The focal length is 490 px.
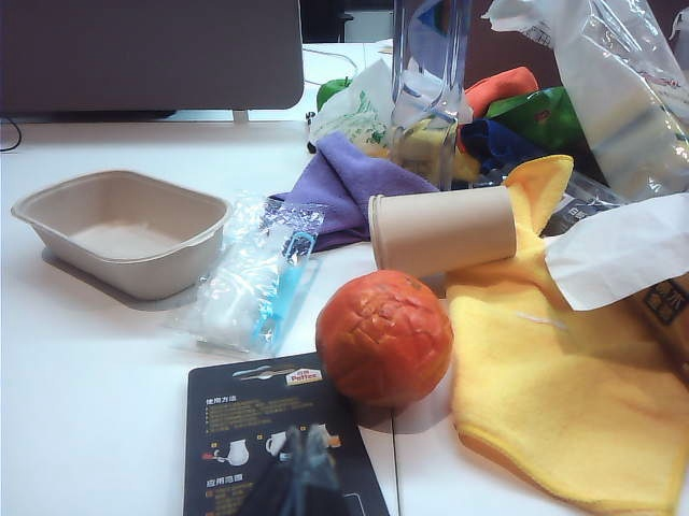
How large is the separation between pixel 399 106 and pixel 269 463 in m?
0.321

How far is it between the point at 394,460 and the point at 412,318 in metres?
0.076

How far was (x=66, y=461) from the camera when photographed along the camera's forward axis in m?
0.253

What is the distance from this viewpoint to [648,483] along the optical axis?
0.239m

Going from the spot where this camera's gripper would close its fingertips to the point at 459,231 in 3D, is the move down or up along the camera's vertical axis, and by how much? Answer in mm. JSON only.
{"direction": "up", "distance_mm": 57}

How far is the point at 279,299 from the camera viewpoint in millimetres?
343

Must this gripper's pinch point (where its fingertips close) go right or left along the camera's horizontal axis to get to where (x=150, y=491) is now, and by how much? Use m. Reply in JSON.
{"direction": "left", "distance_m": 0.090}

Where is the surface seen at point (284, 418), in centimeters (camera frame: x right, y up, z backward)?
(-3.8, -8.8, -26.9)

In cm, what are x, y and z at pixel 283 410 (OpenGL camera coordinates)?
(-3.9, -8.5, -27.4)

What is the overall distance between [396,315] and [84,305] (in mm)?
248

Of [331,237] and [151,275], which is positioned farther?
[331,237]

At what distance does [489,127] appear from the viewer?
0.495 m

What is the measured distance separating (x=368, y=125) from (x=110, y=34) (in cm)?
38.2

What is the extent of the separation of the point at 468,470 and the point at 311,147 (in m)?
0.472

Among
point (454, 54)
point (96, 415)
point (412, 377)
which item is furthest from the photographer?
point (454, 54)

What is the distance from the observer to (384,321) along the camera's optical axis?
246 millimetres

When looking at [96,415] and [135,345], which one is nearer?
[96,415]

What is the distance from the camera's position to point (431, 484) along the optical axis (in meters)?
0.243

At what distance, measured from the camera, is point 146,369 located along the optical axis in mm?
307

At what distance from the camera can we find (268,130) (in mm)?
706

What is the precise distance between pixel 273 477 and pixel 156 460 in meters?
0.204

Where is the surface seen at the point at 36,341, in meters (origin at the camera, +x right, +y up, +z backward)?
(-0.213, -0.055, -0.329)

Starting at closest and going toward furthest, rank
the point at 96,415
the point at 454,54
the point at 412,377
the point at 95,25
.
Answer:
the point at 412,377, the point at 96,415, the point at 454,54, the point at 95,25

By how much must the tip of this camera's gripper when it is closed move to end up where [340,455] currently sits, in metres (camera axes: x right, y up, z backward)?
(0.003, -0.062, -0.155)

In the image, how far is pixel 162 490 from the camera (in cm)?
23.9

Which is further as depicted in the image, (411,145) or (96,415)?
(411,145)

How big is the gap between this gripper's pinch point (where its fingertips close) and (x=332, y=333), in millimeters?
162
